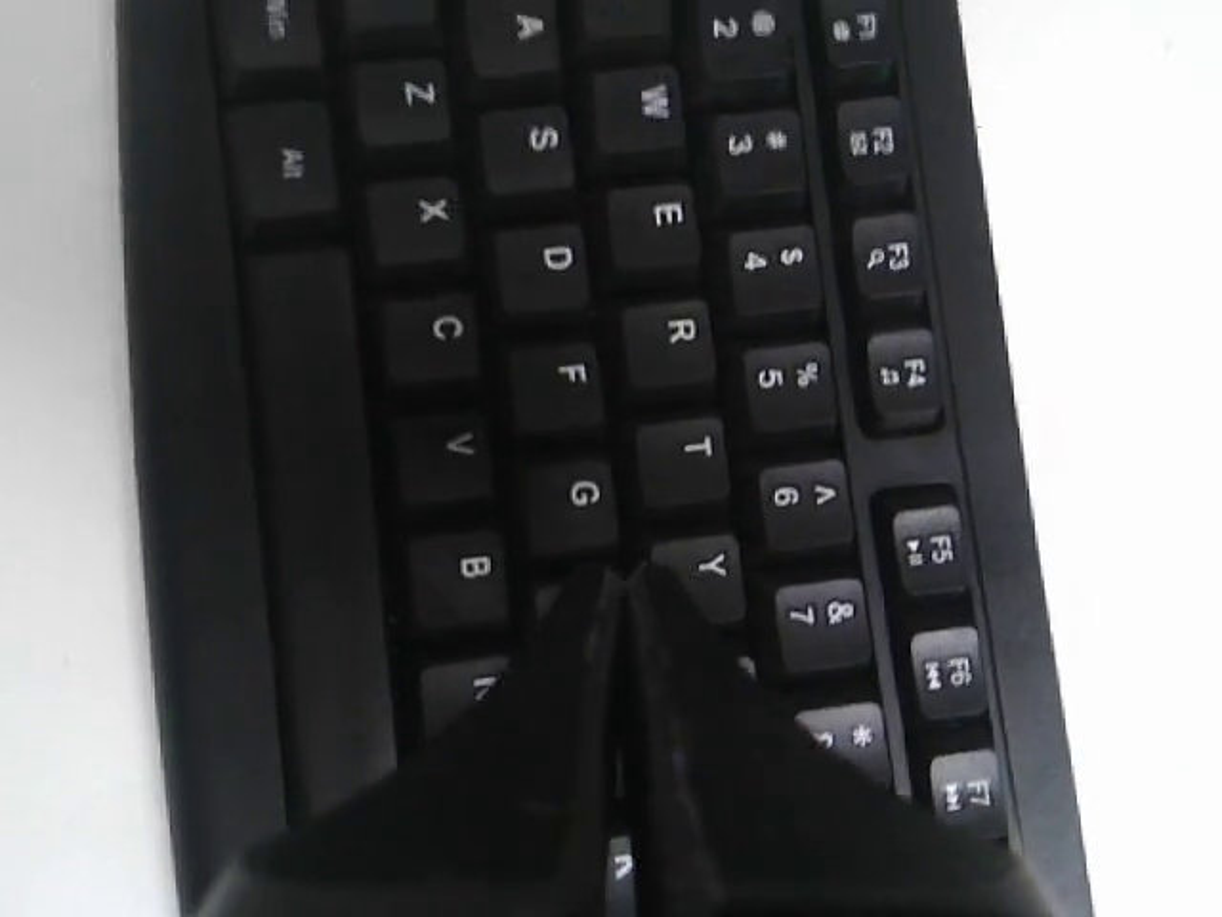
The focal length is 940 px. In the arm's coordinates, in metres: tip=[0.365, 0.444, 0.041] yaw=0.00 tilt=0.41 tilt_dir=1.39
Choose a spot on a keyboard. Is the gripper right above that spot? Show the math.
Keyboard: at (520, 291)
Going straight down, the gripper lands at: (601, 641)
Gap right in the image ~ -0.014 m
Gap up in the image ~ 0.055 m
Image right, in the arm's axes = (cos(yaw), sin(yaw)) = (cos(0.00), sin(0.00)) = (1.000, 0.000)
Image up, in the arm's axes = (-sin(yaw), cos(yaw)) = (0.000, 1.000)
Move = gap right * image right + gap up * image up = -0.014 * (1.000, 0.000) + 0.055 * (0.000, 1.000) = (-0.014, 0.055) m
Goal = tip + move = (0.365, 0.444) + (-0.014, 0.055) = (0.351, 0.499) m
Length of the move = sqrt((-0.014)**2 + 0.055**2) = 0.057 m
Lined up (within 0.02 m)? 0.057 >= 0.02, so no
